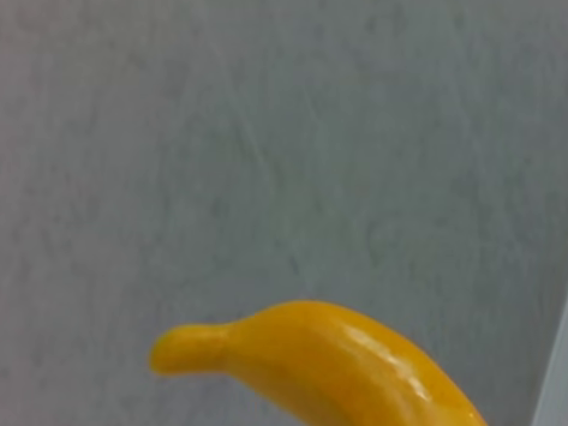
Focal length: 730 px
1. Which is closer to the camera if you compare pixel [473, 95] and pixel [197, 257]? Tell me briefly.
Pixel [197, 257], it seems.
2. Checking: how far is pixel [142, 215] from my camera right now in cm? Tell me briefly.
57.4 cm or so.
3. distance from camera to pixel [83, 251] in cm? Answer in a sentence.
The depth is 55.3 cm.
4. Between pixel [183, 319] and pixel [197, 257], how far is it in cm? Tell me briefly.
Around 5.3 cm, point to point.
